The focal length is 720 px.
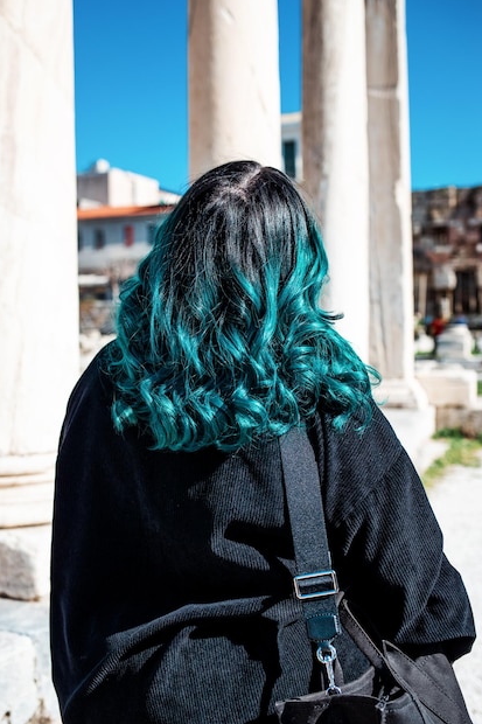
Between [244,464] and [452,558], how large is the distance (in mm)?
4696

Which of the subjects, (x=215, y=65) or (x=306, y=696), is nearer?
(x=306, y=696)

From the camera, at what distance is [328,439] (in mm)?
1521

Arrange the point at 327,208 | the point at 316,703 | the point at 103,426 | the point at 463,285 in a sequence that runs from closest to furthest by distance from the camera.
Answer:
the point at 316,703 → the point at 103,426 → the point at 327,208 → the point at 463,285

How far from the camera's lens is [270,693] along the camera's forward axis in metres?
1.47

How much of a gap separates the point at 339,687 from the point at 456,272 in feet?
149

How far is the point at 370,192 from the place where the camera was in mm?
9781

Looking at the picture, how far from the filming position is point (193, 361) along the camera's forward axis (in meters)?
1.49

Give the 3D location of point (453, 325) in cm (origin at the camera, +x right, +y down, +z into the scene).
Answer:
(974, -169, 3281)

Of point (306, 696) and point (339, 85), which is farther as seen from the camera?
point (339, 85)

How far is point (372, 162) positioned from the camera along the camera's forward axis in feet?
32.0

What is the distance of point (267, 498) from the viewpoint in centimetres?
148

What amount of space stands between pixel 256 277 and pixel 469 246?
45.4 meters

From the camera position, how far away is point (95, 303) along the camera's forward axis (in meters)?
44.8

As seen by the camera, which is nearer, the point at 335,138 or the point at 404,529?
the point at 404,529

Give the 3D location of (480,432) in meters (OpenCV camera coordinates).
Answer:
(3.74, 1.11, 11.20)

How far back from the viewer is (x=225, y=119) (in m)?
5.08

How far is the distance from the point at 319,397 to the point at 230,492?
276mm

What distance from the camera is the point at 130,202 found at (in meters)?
73.2

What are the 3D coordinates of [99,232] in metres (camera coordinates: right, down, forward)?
(-12.03, -10.99, 60.97)

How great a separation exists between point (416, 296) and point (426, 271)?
1.64 meters

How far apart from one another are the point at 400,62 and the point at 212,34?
5.40 meters

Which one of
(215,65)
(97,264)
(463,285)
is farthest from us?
(97,264)
